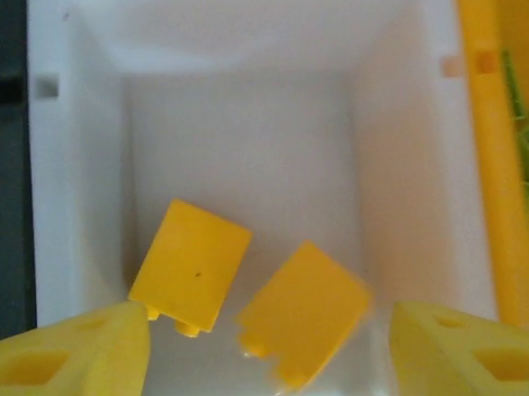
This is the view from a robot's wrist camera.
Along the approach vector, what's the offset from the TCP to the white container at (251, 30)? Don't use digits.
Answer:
Eight centimetres.
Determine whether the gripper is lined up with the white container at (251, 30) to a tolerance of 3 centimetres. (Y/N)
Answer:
N.
